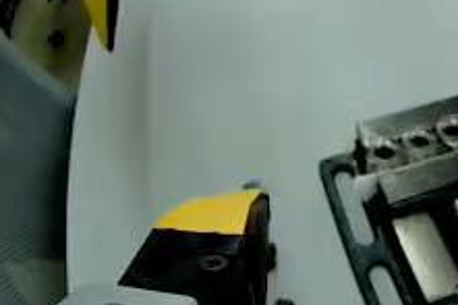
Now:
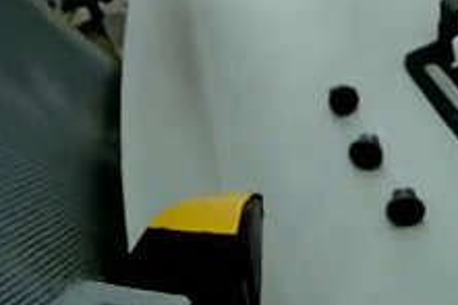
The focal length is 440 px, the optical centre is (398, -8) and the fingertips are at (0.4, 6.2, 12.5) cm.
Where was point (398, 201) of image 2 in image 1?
out of view
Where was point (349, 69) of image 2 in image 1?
[267, 164]
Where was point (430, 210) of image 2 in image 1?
out of view
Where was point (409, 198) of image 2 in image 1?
out of view
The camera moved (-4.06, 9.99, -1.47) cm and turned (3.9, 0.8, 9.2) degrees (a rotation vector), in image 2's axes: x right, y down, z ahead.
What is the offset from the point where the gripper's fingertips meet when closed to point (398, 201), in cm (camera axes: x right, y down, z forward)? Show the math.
Match in image 1: out of view, so can't triangulate
Estimated depth ≈ 19.0 cm
Right of the camera ≈ 0.0 cm
Down from the camera ≈ 9.8 cm
From the fingertips = (right, down, depth) − fingertips = (0.0, 9.8, 19.0) − (0.4, 6.2, 12.5) = (-0.4, 3.6, 6.5) cm
Between the fingers? no
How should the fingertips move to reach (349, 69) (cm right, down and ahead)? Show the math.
Match in image 1: (267, 164)
Lens distortion: too large to triangulate
Estimated depth ≈ 28.9 cm
Right of the camera = (x − centre x) × depth / focal length = (349 − 398) × 28.9 / 440 = -3.2 cm
Down from the camera = (y − centre y) × depth / focal length = (69 − (-8)) × 28.9 / 440 = 5.1 cm
From the fingertips = (right, down, depth) − fingertips = (-3.2, 5.1, 28.9) − (0.4, 6.2, 12.5) = (-3.6, -1.1, 16.4) cm
Between the fingers? no
